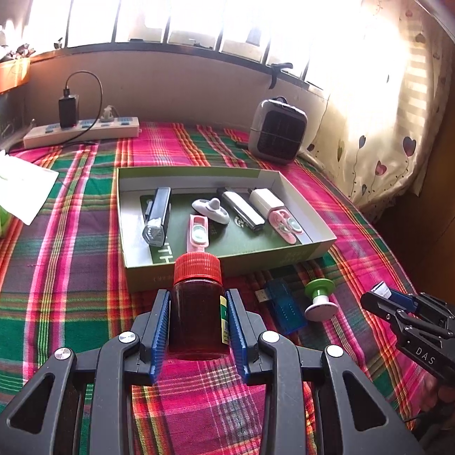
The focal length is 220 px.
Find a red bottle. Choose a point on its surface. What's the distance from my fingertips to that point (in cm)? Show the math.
Where the fingertips would meet: pixel (195, 296), depth ≈ 13.1 cm
Red bottle: pixel (199, 311), depth ≈ 10.2 cm
Forward = object depth − fingertip depth = 10.2 − 13.1 = -2.9 cm
Right of the fingertips ≈ 0.2 cm
Down from the fingertips ≈ 0.0 cm
Straight-line distance = √(forward² + right² + down²) = √((-2.9)² + 0.2² + 0.0²) = 2.9 cm
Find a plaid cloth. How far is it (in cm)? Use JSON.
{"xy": [38, 290], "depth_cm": 15.2}
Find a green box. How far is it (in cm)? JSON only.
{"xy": [148, 266], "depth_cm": 15.1}
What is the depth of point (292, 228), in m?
0.243
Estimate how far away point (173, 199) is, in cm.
26.7
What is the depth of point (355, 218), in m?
0.355
